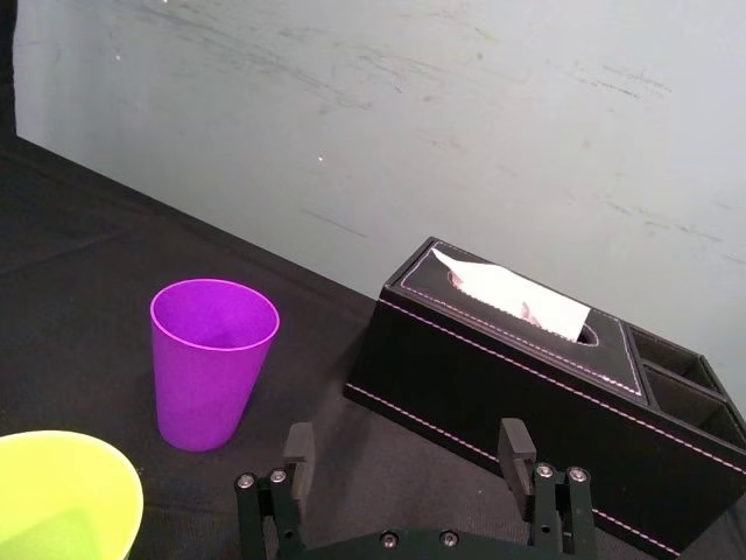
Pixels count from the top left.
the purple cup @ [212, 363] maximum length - 9.3 centimeters
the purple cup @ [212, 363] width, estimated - 5.5 centimeters
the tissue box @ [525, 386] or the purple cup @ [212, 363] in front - The purple cup
